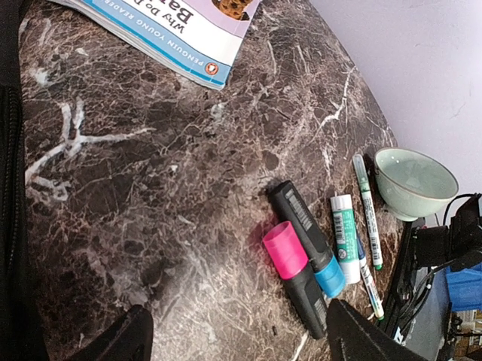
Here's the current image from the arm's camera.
how far left-right is the pale green bowl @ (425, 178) relative to the hand
Tell me briefly. Answer: Around 24.9 cm right.
